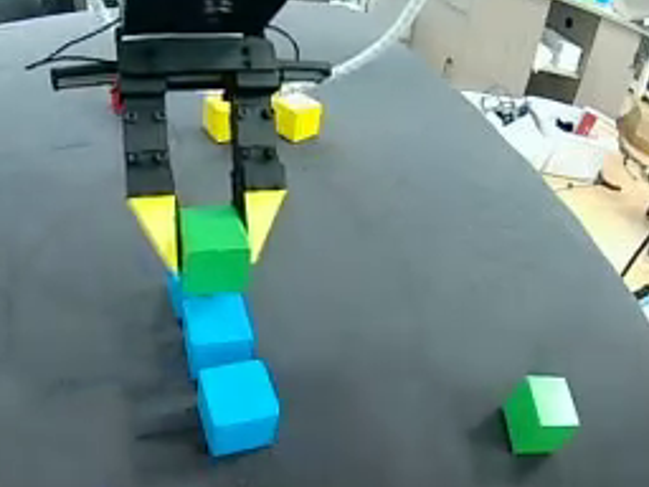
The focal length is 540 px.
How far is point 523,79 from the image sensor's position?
212.0cm

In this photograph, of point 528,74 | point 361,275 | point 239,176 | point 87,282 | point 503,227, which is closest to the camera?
point 239,176

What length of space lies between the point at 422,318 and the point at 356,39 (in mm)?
484

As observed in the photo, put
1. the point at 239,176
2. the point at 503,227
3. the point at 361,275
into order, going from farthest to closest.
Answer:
the point at 503,227, the point at 361,275, the point at 239,176

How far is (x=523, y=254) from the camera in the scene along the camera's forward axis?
400 mm

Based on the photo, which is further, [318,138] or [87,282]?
[318,138]

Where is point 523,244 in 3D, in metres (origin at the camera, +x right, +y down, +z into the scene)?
(0.162, -0.005, 0.411)

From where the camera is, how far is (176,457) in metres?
0.223

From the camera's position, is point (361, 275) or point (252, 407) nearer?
point (252, 407)

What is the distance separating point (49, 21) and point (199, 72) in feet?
1.839

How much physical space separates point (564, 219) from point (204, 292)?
13.90 inches

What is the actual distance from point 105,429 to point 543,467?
0.774ft

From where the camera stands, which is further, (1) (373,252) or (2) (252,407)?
(1) (373,252)

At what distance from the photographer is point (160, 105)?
0.785 feet

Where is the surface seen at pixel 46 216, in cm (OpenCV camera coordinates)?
(-18.6, -2.3, 33.0)

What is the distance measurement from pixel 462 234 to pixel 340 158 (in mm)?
117

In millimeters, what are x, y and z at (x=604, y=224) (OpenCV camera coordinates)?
(1208, -137, 2059)

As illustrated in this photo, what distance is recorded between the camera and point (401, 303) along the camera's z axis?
13.03 inches

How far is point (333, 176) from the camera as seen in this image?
0.422 m

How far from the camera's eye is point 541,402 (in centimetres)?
25.8

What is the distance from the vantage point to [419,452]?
0.832 feet

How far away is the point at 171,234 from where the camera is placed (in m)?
0.234

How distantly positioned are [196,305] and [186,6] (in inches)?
5.62
